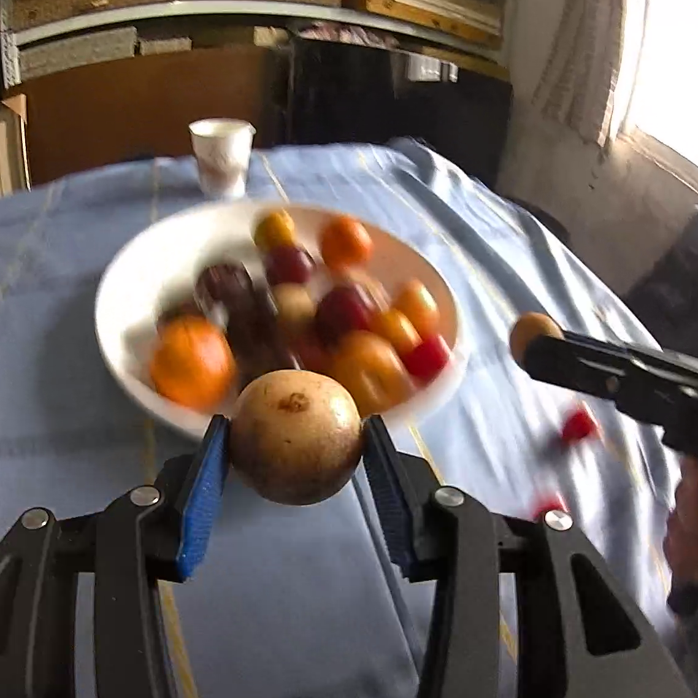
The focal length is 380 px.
<question>Edge to edge, how wide is the tan round fruit near (295, 430) in cm? Leave out the unit.</question>
<answer>4.2</answer>
<question>Please tell me the depth of the paper cup as seen from the camera. In cm, please. Leave out the unit.</question>
<answer>37.3</answer>
<question>Camera-to-tan round fruit near (295, 430) range in cm? Leave out the unit.</question>
<answer>10.9</answer>
